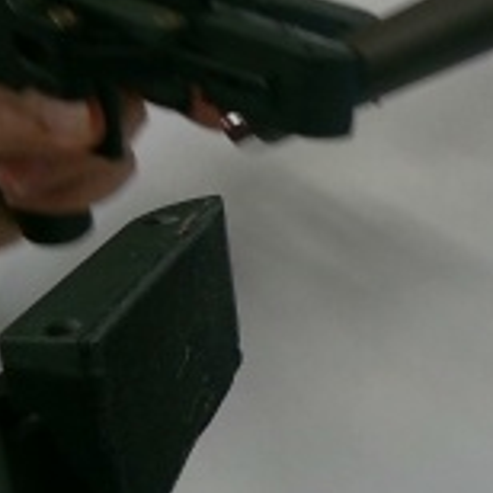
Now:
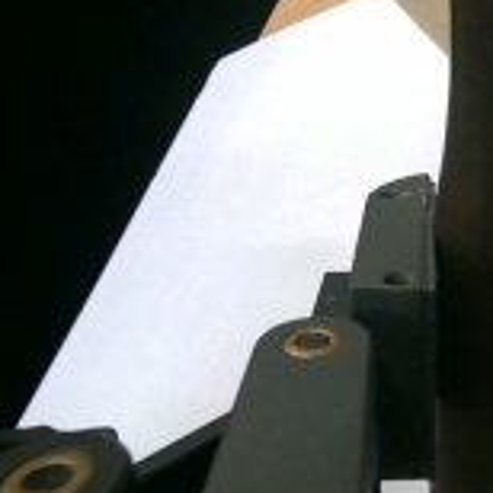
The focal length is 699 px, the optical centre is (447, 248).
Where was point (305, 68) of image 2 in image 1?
out of view
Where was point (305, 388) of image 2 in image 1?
on the gripper
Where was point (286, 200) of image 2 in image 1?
out of view
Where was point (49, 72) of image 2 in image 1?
out of view
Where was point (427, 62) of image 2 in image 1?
out of view
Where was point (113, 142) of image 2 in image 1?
out of view
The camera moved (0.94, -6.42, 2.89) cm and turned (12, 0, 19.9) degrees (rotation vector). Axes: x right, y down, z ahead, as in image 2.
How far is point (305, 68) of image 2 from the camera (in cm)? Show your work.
Same point in image 1: out of view, so can't triangulate
Depth by eye ~ 48.9 cm
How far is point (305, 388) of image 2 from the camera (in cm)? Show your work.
Same point in image 1: it moves with the camera, so can't triangulate
Depth by eye ~ 6.8 cm
